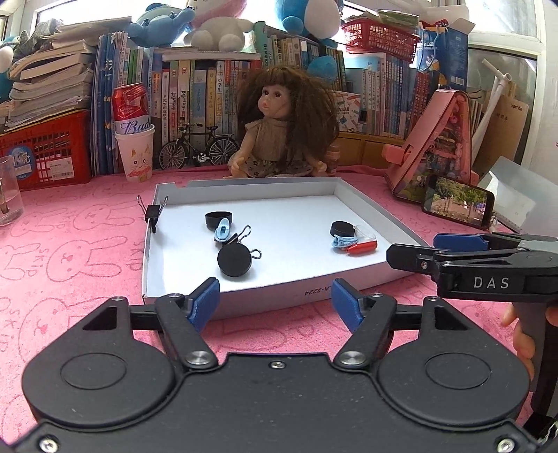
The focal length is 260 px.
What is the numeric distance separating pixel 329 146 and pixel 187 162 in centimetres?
28.0

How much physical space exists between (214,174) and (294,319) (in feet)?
1.166

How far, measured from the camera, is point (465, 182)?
40.7cm

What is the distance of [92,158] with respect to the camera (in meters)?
0.424

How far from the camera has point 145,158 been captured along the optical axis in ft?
1.367

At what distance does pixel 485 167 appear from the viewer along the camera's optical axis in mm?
596

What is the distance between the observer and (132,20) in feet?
1.168

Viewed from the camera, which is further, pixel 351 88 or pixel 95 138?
pixel 351 88

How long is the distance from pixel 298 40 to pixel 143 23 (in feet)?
1.162

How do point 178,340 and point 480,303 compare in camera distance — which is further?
point 480,303

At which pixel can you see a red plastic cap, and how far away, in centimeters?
(362, 248), 29.6 centimeters

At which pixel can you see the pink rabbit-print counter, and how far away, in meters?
(70, 251), 0.234 meters

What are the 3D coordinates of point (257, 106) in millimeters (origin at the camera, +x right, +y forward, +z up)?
(-37, 448, 210)

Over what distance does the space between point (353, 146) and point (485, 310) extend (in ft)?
1.547

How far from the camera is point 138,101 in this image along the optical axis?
14.10 inches

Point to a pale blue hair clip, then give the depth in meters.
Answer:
(344,240), 0.298 meters

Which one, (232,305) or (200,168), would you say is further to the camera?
(200,168)

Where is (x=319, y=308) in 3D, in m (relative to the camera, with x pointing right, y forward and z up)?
(0.037, 0.218, -0.078)

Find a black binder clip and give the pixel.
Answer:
(241, 237)

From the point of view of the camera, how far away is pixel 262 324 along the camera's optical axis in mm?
197

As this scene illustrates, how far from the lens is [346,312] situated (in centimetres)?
11.2

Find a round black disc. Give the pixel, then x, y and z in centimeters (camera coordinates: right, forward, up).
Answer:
(234, 260), at (-4.1, 24.3, -3.8)

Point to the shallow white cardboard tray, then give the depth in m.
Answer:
[369, 216], 0.367 m
